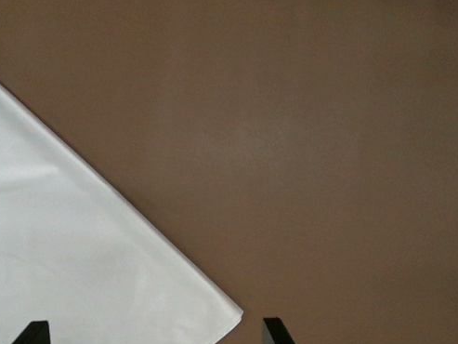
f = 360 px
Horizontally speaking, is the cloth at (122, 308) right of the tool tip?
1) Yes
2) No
2
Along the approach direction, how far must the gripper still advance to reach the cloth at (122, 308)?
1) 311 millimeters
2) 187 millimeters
1
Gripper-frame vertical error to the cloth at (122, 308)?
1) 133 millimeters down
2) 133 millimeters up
1
